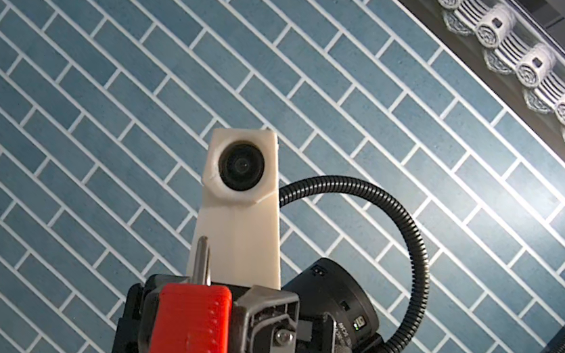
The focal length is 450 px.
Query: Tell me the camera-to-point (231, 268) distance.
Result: Its depth is about 9.2 inches.
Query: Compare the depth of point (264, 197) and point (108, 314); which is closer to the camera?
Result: point (264, 197)
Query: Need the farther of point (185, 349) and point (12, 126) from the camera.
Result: Point (12, 126) is more distant.
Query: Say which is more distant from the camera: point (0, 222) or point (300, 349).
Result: Point (0, 222) is more distant.
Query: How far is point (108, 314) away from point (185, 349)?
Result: Roughly 23.6 inches.
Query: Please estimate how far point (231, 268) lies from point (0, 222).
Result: Close to 22.0 inches.
